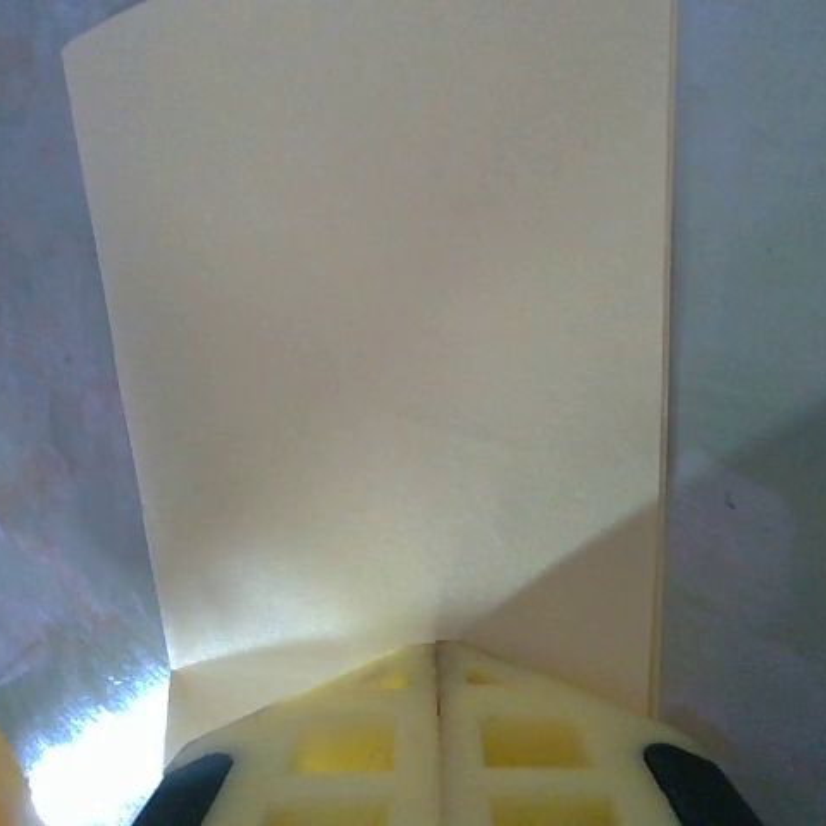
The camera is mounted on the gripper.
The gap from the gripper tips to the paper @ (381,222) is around 2.4in.
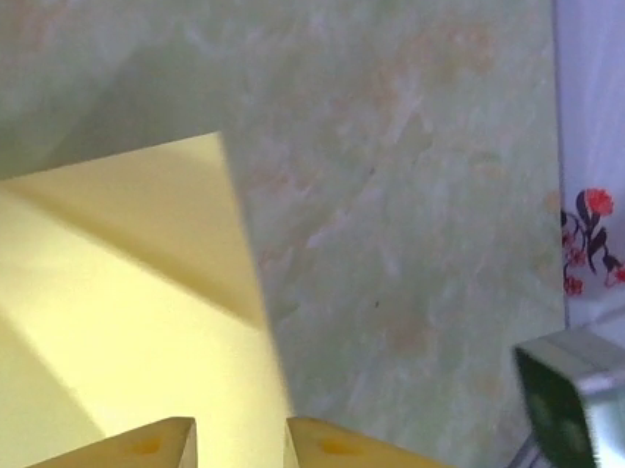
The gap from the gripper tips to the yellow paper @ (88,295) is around 2.8in.
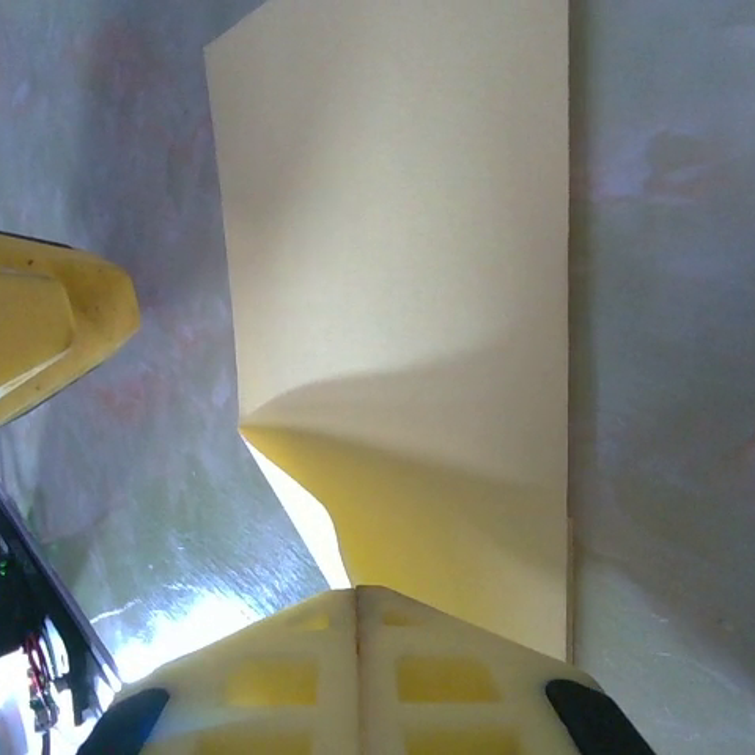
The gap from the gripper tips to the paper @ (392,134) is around 3.4in.
